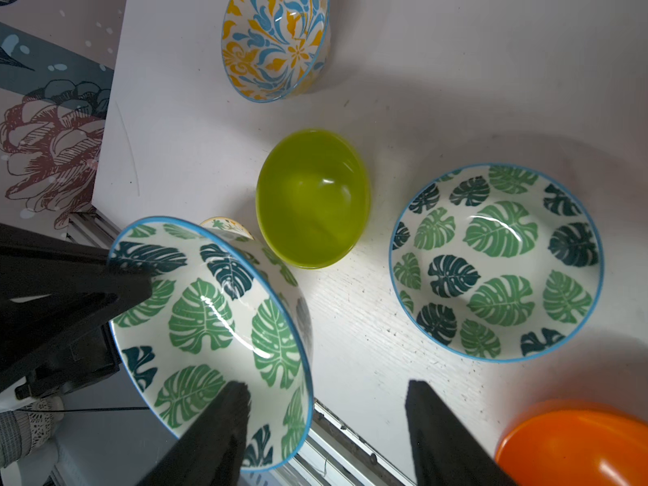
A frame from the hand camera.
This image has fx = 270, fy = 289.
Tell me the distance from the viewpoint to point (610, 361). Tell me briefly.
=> Depth: 0.193 m.
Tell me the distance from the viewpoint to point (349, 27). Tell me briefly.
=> Depth: 0.262 m.
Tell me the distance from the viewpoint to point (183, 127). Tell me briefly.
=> Depth: 0.371 m.
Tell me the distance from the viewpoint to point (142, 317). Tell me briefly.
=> Depth: 0.148 m.
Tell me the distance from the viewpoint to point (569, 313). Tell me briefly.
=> Depth: 0.158 m.
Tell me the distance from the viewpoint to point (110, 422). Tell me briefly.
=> Depth: 0.485 m.
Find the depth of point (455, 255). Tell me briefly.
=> It's roughly 0.210 m from the lens.
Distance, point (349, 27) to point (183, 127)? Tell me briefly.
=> Roughly 0.247 m.
